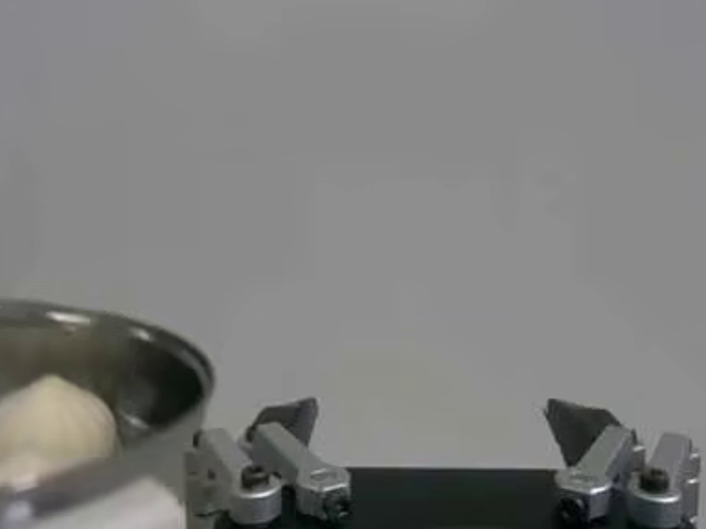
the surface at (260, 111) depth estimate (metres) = 0.637
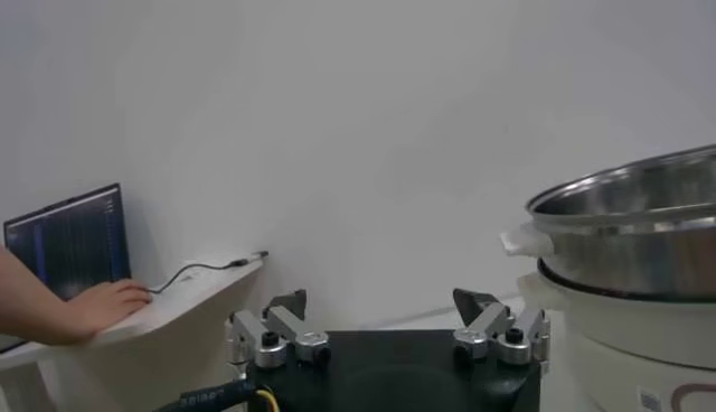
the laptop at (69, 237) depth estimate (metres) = 0.872
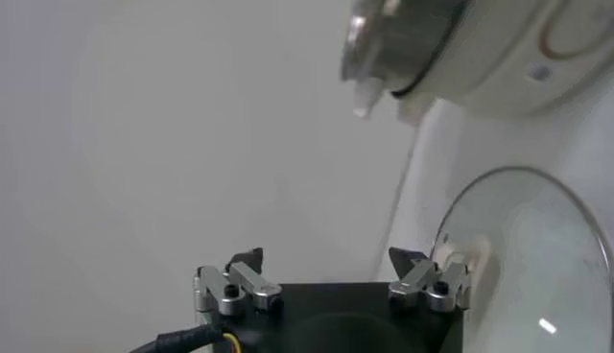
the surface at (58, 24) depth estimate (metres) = 0.666
